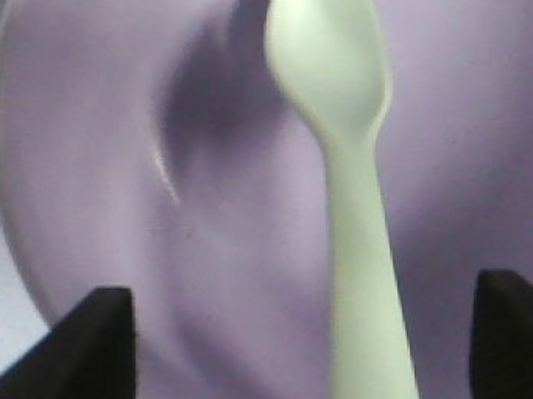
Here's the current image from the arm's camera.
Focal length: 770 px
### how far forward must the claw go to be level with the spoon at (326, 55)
Roughly 8.2 cm

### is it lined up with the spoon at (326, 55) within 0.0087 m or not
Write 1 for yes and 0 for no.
0

